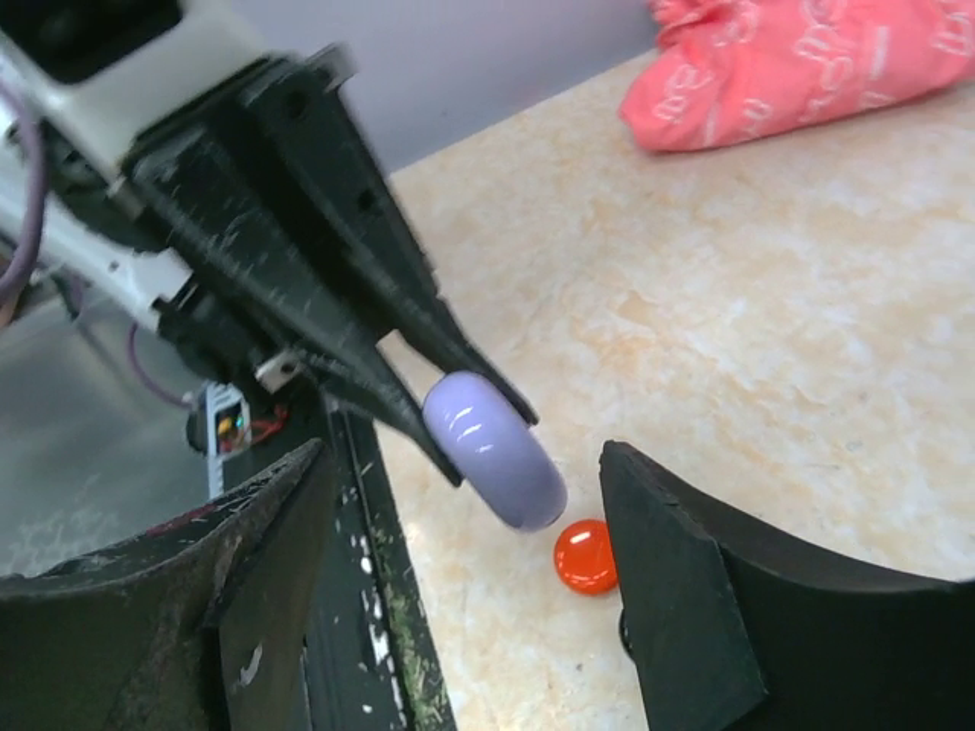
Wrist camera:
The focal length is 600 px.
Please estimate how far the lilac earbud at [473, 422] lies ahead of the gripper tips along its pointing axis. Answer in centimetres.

0.6

